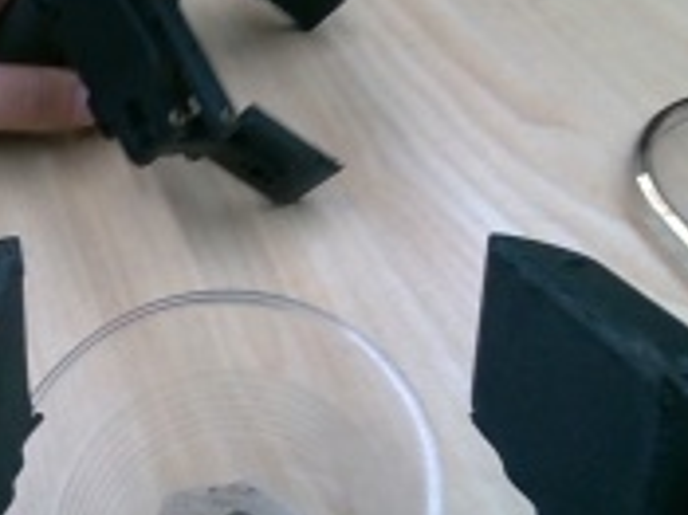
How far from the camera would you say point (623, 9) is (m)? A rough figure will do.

0.36 meters.

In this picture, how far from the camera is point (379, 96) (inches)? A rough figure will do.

13 inches.

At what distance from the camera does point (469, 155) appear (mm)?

307 millimeters.

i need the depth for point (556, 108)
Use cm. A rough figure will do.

32 centimeters.

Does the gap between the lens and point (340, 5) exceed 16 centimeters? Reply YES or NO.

YES.

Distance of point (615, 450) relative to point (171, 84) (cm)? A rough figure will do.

19 centimeters.

